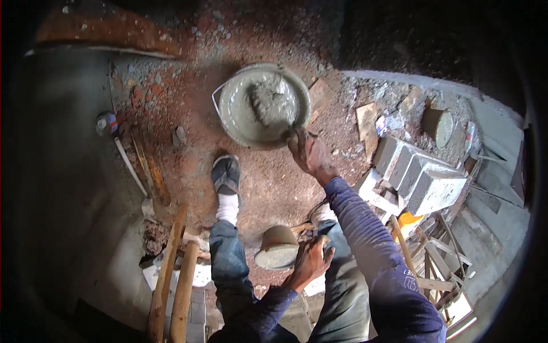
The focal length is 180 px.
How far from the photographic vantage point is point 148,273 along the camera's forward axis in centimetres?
77.6

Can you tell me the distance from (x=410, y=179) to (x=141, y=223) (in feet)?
5.068

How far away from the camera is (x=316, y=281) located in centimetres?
117.7

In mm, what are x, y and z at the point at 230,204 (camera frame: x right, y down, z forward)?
(-144, 138, 650)

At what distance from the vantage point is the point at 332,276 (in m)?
0.490

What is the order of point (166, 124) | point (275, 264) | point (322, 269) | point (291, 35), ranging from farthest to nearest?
point (275, 264) > point (166, 124) > point (291, 35) > point (322, 269)

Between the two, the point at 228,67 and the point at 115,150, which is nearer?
the point at 228,67

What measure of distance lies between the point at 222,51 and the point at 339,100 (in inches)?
18.60

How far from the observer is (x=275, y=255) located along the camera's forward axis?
783 mm

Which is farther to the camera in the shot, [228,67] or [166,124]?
[166,124]

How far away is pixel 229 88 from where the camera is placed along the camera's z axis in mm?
415

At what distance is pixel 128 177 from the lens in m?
0.766

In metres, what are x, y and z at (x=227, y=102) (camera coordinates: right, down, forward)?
(-0.111, -0.183, 0.456)

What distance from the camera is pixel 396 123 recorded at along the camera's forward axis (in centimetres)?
66.3

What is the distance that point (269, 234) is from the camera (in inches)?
32.89

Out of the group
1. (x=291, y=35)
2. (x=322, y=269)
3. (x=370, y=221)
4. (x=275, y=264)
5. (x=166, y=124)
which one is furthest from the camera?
(x=275, y=264)

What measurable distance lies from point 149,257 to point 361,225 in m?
1.349

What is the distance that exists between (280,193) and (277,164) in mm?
149

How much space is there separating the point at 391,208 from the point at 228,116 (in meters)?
1.081

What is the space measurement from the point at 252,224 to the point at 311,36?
0.856 m

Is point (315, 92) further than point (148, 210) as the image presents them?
No

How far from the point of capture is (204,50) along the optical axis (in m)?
0.468

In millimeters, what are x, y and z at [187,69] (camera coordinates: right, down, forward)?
(-278, -343, 491)
